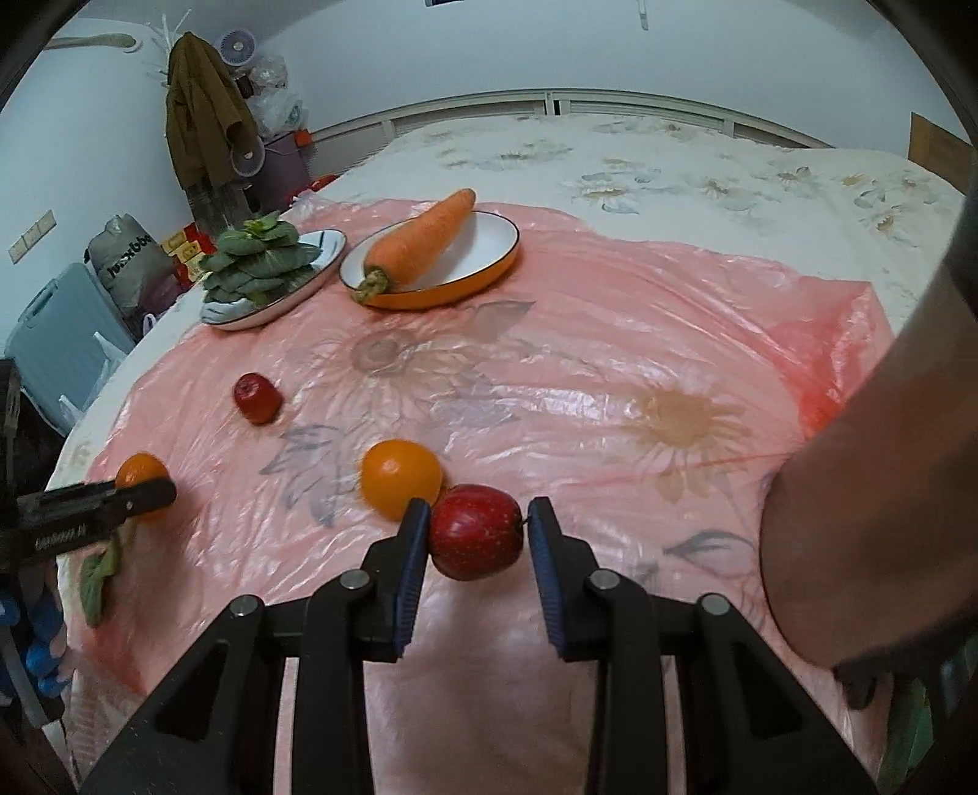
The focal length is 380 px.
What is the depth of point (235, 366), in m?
0.280
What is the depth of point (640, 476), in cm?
17.2
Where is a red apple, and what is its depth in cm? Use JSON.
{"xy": [477, 523], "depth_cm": 10.7}
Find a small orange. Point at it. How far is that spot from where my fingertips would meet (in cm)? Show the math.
Where the fingertips would meet: at (481, 514), depth ≈ 12.9 cm
Small orange: at (398, 470), depth ≈ 16.9 cm
Forward = object depth − fingertip depth = 16.9 − 12.9 = 4.0 cm
Right of the fingertips ≈ -3.8 cm
Down from the fingertips ≈ -0.9 cm
Total distance = √(forward² + right² + down²) = √(4.0² + (-3.8)² + (-0.9)²) = 5.6 cm
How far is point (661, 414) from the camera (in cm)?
19.2
